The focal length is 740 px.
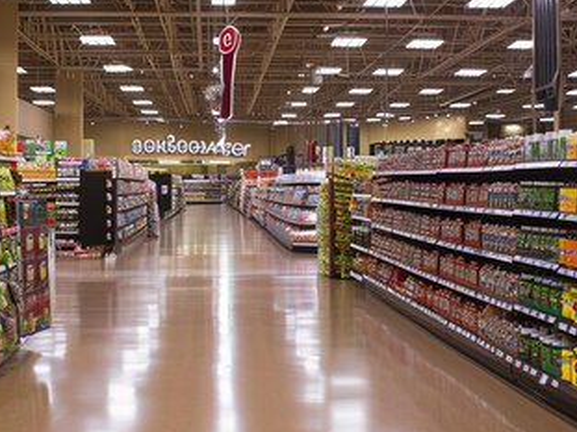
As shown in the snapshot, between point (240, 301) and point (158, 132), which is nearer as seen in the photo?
point (240, 301)

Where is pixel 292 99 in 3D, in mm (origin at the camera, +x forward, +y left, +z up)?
(34416, -148, 5469)

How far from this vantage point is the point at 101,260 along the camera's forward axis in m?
14.9

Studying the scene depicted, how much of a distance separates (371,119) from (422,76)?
1610 cm

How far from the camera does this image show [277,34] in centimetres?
1810

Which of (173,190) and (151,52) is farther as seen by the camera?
(173,190)

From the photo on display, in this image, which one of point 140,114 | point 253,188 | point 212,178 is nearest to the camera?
point 253,188

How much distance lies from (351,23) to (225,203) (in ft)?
114

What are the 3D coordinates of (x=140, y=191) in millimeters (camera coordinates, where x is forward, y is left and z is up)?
(22041, 4503, 731)

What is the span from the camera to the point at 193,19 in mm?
19026

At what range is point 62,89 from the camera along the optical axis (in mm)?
24035

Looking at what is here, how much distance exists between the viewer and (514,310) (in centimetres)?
605

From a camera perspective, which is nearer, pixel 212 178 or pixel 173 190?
pixel 173 190

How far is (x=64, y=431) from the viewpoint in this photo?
4523mm

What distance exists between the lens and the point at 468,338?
6.76 meters

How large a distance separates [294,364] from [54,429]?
235 cm

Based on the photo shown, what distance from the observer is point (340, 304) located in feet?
31.5

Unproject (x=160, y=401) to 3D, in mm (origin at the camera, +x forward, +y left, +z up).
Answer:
(5184, 907, -1310)

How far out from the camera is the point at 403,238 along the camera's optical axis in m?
9.63

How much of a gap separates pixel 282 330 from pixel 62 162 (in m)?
10.4

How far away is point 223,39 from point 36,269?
5.55 metres

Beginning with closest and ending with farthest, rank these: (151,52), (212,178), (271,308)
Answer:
(271,308), (151,52), (212,178)

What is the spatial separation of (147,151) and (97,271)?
29.5 meters
